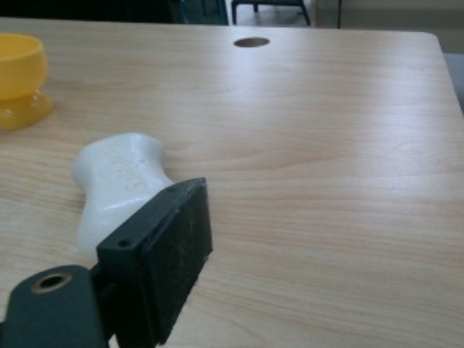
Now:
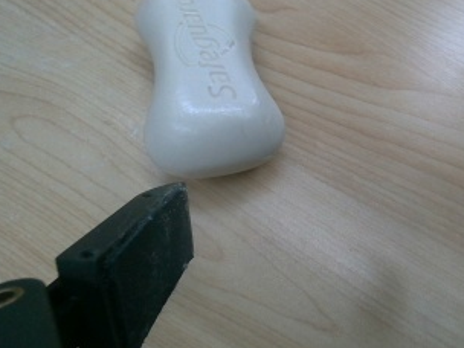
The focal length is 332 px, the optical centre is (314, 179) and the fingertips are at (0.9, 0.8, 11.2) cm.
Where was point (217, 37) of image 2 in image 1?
[131, 159]
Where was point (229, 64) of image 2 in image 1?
[141, 172]
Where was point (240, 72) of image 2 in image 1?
[150, 174]
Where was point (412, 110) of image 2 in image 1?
[302, 175]
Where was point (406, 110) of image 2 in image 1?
[297, 176]
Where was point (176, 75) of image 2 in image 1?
[99, 188]
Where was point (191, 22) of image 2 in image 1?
[111, 156]
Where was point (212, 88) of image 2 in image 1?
[128, 187]
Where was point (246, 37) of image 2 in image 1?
[155, 156]
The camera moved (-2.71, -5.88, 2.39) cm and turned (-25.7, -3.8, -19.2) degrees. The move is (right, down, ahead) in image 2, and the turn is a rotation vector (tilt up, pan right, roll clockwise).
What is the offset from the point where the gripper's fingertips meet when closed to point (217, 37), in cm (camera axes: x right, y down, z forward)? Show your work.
In image 1: (131, 159)
Lens distortion: small
With the camera's turn undone = (131, 159) rotated by (25.7, 3.8, 19.2) degrees = (174, -69)
Parallax in y = -69 - 37 = -106 px
Pixels from centre = -69 - 179 = -248 px
Depth = (focal length × move down - pixels from centre × move ahead) / parallax = (332 × (-5.88) - (-248) × 2.39) / (-106) = (-1952.16 - (-592.72)) / (-106) = -1359.44 / (-106) = 12.8 cm
Right of the camera = (x - centre x) × depth / focal length = (217 - 314) × 12.8 / 332 = -3.7 cm
Down from the camera = (y - centre y) × depth / focal length = (37 - 179) × 12.8 / 332 = -5.5 cm
Offset = (right, down, depth) - fingertips = (-3.7, -5.5, 12.8) - (0.9, 0.8, 11.2) = (-4.6, -6.3, 1.6) cm
Would the fingertips close on that exact spot? no
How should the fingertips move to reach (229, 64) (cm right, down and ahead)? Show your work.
In image 1: (141, 172)
Lens distortion: small
With the camera's turn undone = (141, 172) rotated by (25.7, 3.8, 19.2) degrees = (183, -48)
Parallax in y = -48 - 64 = -112 px
Pixels from centre = -48 - 179 = -227 px
Depth = (focal length × move down - pixels from centre × move ahead) / parallax = (332 × (-5.88) - (-227) × 2.39) / (-112) = (-1952.16 - (-542.53)) / (-112) = -1409.63 / (-112) = 12.6 cm
Right of the camera = (x - centre x) × depth / focal length = (229 - 314) × 12.6 / 332 = -3.2 cm
Down from the camera = (y - centre y) × depth / focal length = (64 - 179) × 12.6 / 332 = -4.4 cm
Offset = (right, down, depth) - fingertips = (-3.2, -4.4, 12.6) - (0.9, 0.8, 11.2) = (-4.1, -5.2, 1.4) cm
Would the fingertips close on that exact spot? no
